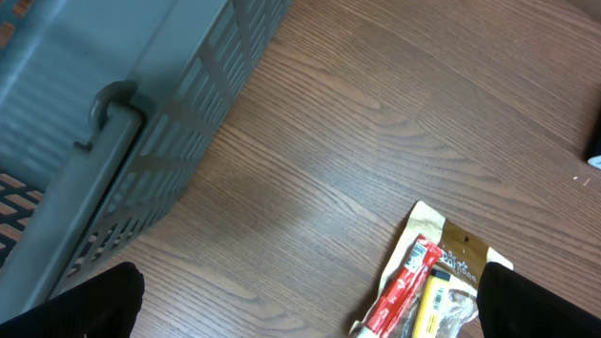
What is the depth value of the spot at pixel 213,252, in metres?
0.378 metres

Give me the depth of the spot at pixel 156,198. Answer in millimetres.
267 millimetres

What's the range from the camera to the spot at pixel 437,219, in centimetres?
39.1 centimetres

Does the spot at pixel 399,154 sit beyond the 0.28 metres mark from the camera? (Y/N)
Y

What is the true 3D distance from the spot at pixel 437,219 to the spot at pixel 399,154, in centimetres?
9.6 centimetres

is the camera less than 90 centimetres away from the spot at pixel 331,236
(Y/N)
Y

